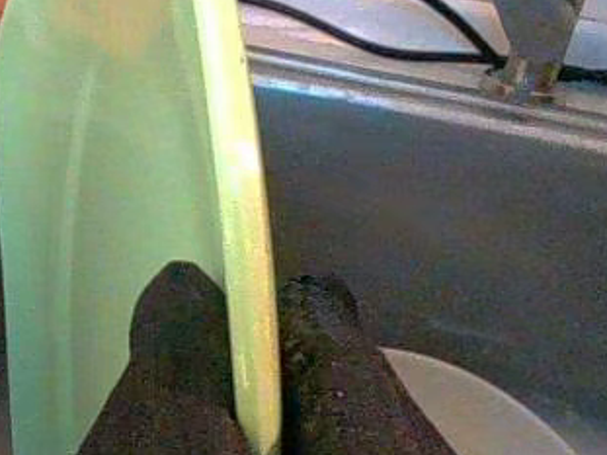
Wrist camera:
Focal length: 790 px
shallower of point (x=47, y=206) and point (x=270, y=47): point (x=47, y=206)
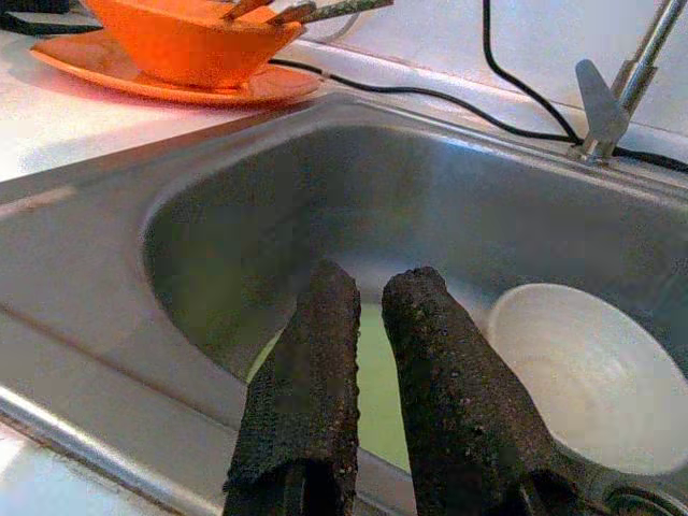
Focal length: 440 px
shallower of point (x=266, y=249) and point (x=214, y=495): point (x=214, y=495)
